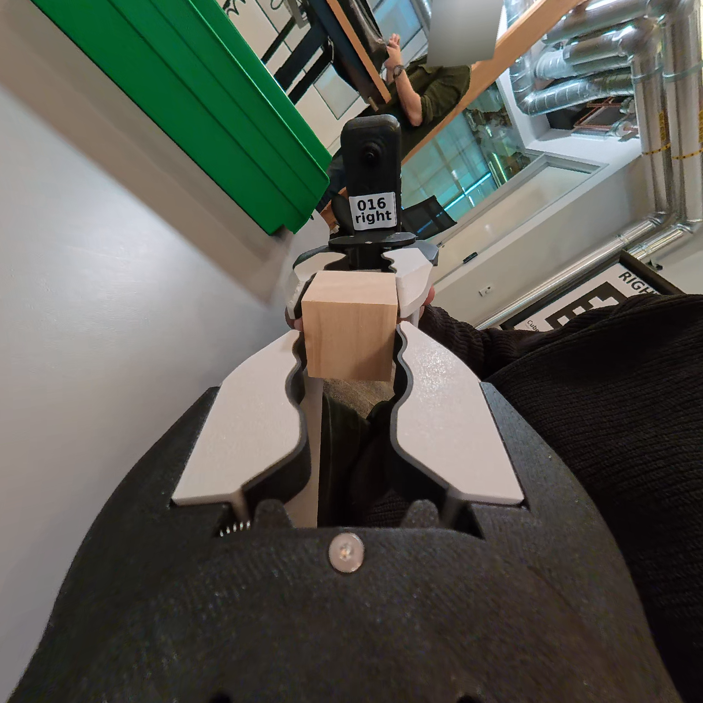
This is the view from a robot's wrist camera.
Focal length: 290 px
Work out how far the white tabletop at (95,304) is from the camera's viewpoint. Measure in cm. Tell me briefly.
The depth of the white tabletop at (95,304) is 15.2 centimetres.
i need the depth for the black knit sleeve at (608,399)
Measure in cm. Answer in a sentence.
The distance between the lens and the black knit sleeve at (608,399) is 26.2 centimetres.
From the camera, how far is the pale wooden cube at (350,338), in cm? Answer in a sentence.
The camera sees the pale wooden cube at (350,338) at a depth of 12.5 centimetres.
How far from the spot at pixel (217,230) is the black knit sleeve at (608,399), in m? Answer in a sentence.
The spot at pixel (217,230) lies at a distance from the black knit sleeve at (608,399) of about 0.392 metres.
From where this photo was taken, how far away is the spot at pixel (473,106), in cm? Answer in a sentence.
Measured from the camera, the spot at pixel (473,106) is 444.8 centimetres away.
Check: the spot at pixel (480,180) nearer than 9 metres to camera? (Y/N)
Y
